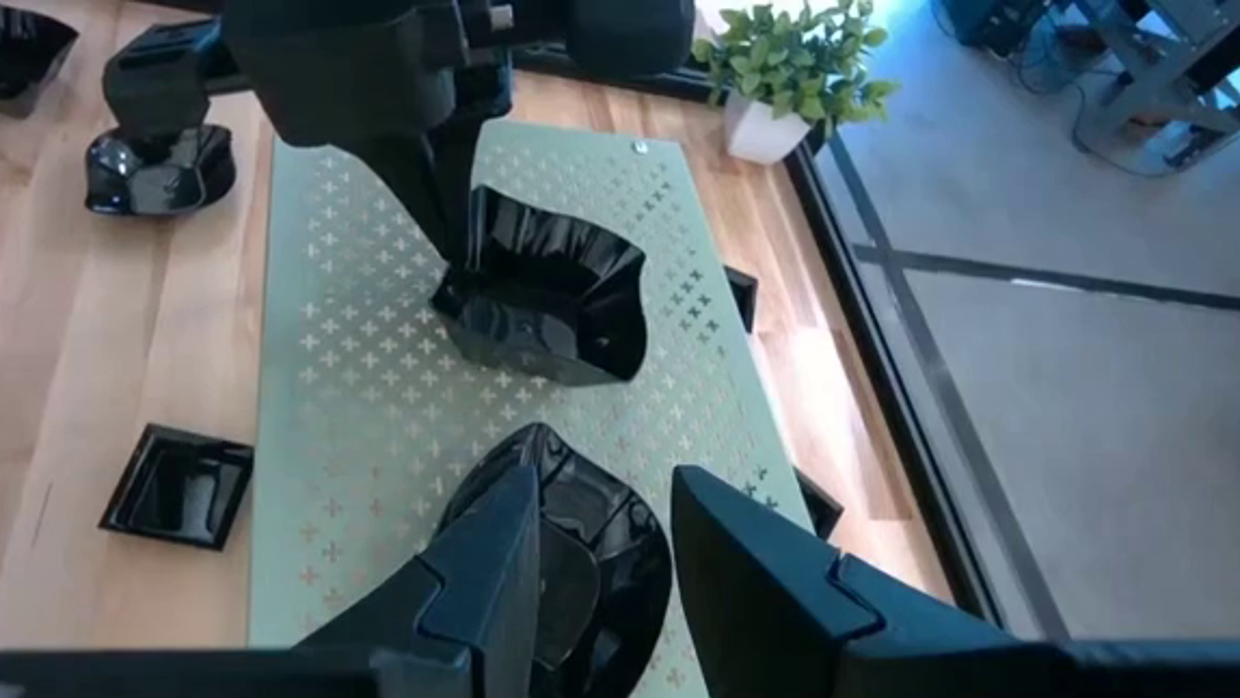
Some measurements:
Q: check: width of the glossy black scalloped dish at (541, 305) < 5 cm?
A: No
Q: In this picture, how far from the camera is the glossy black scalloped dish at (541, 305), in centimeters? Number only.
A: 31.5
